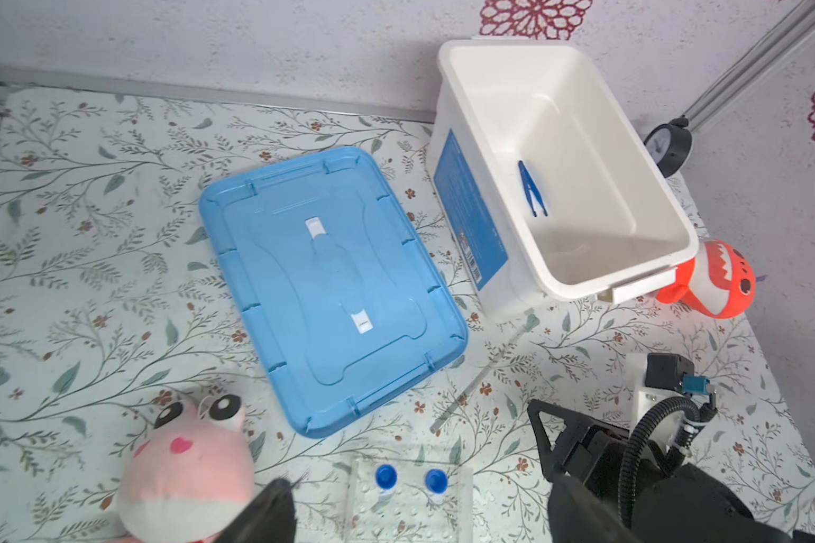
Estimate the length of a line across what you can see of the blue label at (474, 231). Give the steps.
True size ≈ 18.2 cm
Edge pixels: (440, 154), (494, 275)
Size in the image = sqrt((494 - 440)^2 + (275 - 154)^2) = 133 px
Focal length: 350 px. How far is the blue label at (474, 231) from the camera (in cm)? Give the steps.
Distance from the camera = focal length * true size / size in the image = 350 * 18.2 / 133 = 47.9 cm
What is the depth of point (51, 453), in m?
0.335
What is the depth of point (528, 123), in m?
0.578
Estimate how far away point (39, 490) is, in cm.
32.4
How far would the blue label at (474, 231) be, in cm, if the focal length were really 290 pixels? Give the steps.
Distance from the camera = focal length * true size / size in the image = 290 * 18.2 / 133 = 39.7 cm
